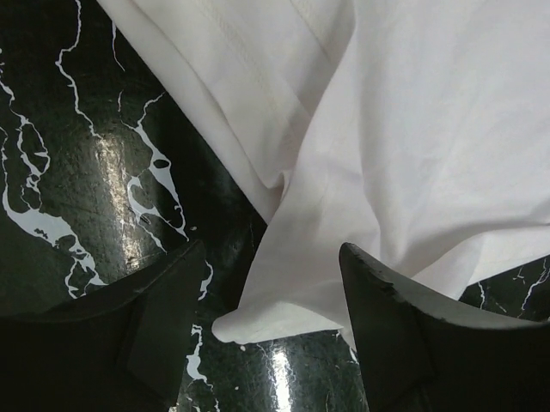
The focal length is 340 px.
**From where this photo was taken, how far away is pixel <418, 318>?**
7.2 cm

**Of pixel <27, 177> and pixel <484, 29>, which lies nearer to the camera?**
pixel <27, 177>

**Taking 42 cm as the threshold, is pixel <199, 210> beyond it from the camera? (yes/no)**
no

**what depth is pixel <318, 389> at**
22.8 cm

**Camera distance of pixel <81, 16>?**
14.3 cm

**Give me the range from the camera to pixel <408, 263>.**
20.3 cm

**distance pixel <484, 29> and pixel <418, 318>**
18.9 cm

